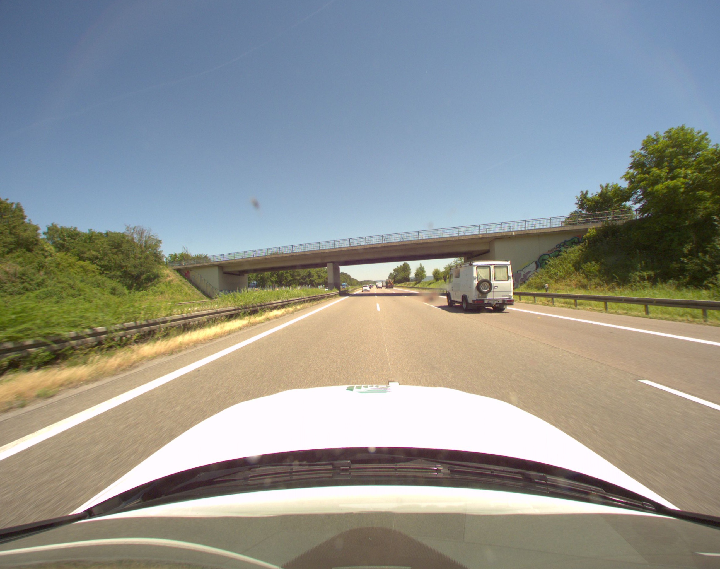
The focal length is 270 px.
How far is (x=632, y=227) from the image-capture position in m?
24.0

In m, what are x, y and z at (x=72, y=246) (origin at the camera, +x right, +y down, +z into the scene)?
(-53.16, -7.02, 50.91)

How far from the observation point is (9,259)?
80.6ft

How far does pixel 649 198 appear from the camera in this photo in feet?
65.9

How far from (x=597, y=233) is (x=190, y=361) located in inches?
1295

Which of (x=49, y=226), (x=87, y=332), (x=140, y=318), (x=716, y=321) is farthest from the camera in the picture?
(x=49, y=226)

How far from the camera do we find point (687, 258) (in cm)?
1838

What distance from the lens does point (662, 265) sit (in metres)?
19.7

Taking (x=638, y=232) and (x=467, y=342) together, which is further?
(x=638, y=232)

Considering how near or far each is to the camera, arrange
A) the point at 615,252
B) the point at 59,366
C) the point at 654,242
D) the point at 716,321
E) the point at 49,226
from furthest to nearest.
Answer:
1. the point at 49,226
2. the point at 615,252
3. the point at 654,242
4. the point at 716,321
5. the point at 59,366

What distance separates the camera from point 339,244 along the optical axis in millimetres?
38290

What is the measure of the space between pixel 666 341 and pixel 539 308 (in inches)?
341

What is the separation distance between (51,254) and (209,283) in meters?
19.0

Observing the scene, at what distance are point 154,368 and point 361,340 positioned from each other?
15.0 ft

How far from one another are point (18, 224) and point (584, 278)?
56.8 m

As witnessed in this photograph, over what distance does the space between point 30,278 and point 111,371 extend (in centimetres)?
3091

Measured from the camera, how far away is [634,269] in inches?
809

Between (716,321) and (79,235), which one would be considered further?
(79,235)

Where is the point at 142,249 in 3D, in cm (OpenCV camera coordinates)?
(-3671, -590, 4640)

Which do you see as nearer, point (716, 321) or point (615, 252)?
point (716, 321)

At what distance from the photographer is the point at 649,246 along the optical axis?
21.4 meters

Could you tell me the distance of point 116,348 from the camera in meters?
6.62

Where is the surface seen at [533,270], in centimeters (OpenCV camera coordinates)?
(1944, -154, 2999)
